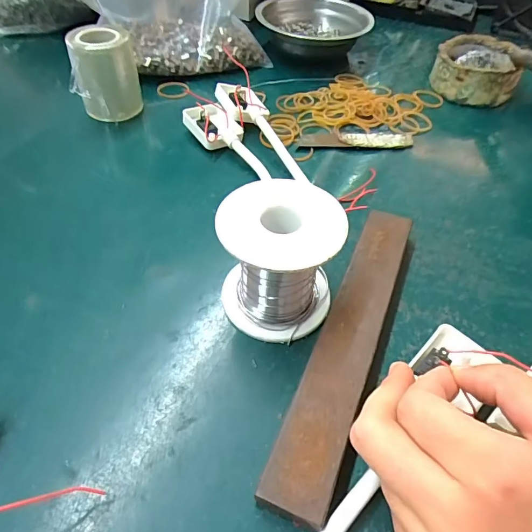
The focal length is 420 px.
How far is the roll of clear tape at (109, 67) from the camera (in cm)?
36.6
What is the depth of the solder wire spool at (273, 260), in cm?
23.0
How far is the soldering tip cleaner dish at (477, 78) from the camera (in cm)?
42.3
